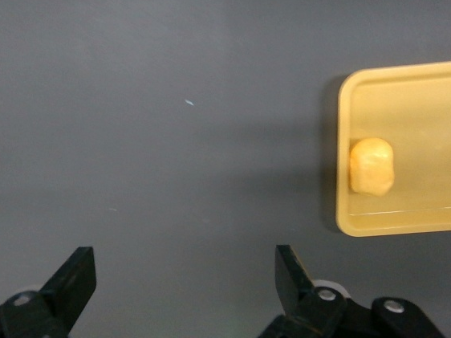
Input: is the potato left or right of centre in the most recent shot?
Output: right
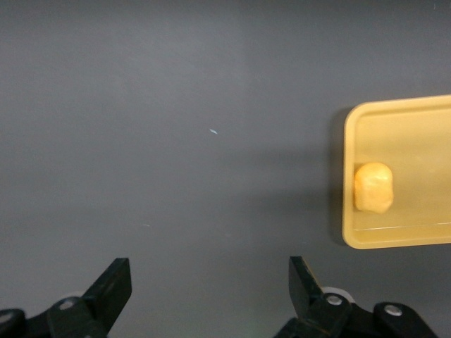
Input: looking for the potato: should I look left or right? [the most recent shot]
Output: right
